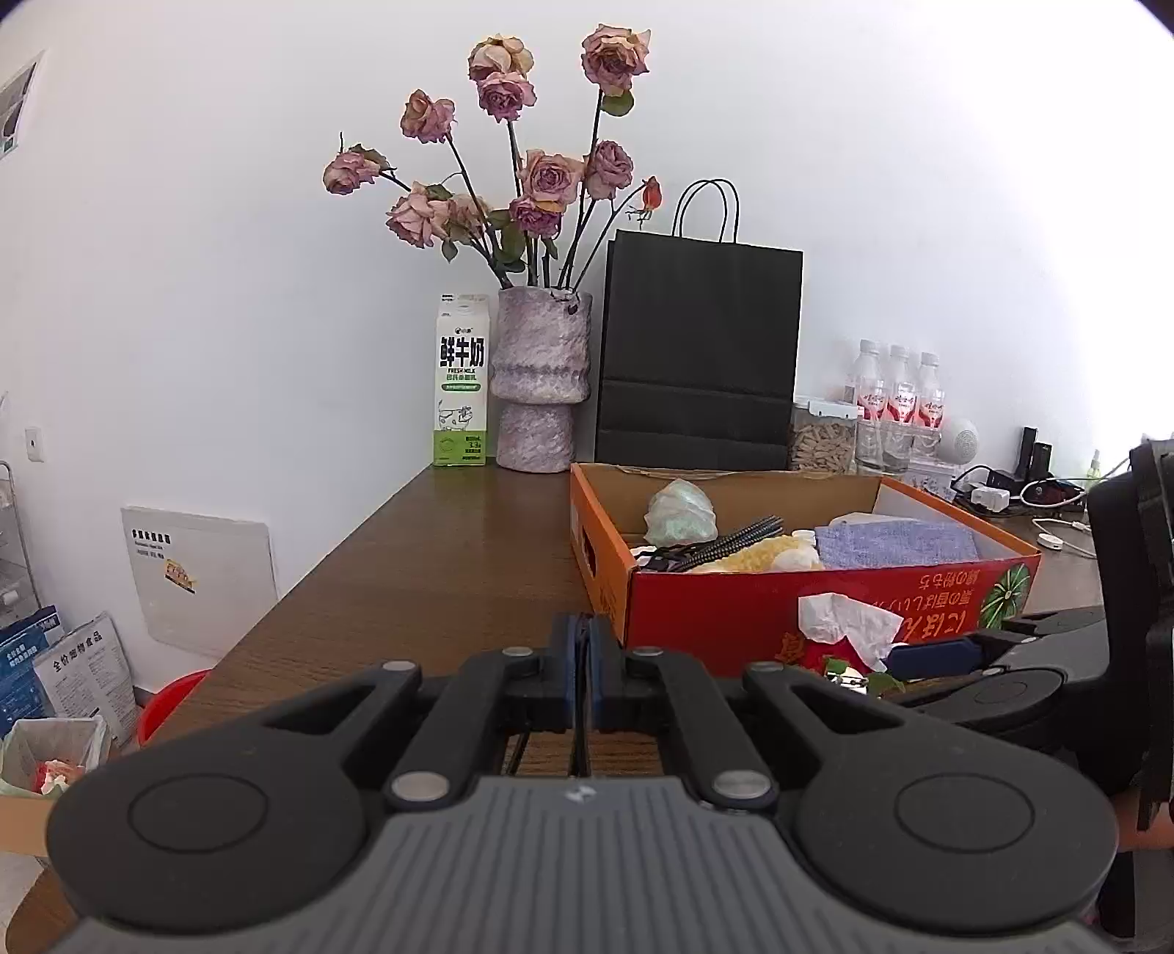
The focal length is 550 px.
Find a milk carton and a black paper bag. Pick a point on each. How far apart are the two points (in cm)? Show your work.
Milk carton: pixel (462, 323), depth ≈ 68.9 cm
Black paper bag: pixel (698, 346), depth ≈ 67.6 cm
Difference across the image ≈ 30.9 cm
Depth difference = 68.9 - 67.6 = 1.3 cm
Total distance = √(difference across the image² + depth difference²) = √(30.9² + 1.3²) = 30.9 cm
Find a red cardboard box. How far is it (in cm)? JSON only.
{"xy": [731, 621], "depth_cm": 26.7}
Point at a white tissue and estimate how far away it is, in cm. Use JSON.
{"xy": [829, 617], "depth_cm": 26.1}
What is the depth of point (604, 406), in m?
0.695
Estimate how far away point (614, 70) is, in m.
0.433
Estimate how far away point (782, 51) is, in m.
0.643
